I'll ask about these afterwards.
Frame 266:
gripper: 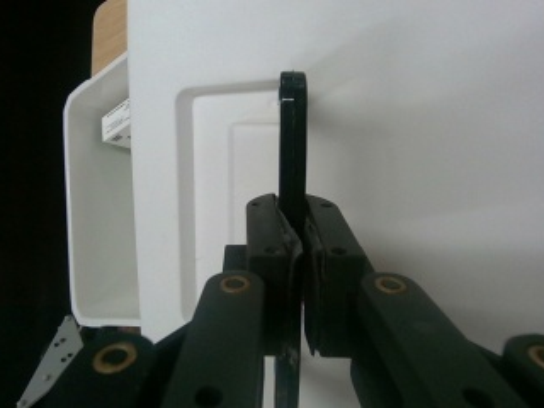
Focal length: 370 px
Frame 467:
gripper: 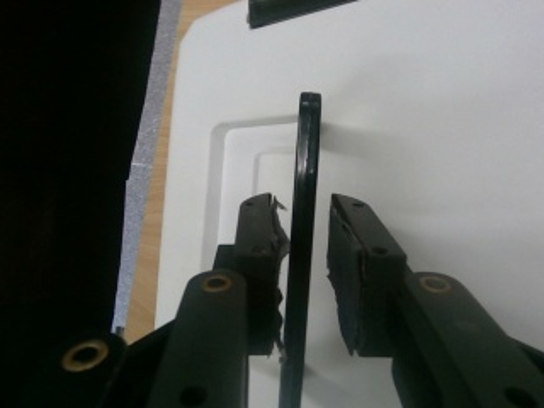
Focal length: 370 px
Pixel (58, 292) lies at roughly 101.4 centimetres from the camera.
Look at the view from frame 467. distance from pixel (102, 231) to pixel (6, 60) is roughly 49.2 centimetres
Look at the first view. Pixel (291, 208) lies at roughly 10.2 centimetres from the camera.
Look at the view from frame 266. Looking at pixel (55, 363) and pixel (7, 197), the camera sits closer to pixel (55, 363).
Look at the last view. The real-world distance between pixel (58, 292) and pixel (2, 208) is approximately 27.9 centimetres.
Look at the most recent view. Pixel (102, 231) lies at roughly 107.2 centimetres from the camera.
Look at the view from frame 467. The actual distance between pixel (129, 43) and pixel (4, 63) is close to 29.1 centimetres.
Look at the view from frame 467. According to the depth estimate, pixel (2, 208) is 88.0 centimetres from the camera.
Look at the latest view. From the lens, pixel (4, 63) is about 78.6 centimetres away.
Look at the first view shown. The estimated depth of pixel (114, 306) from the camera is 36.4 centimetres.
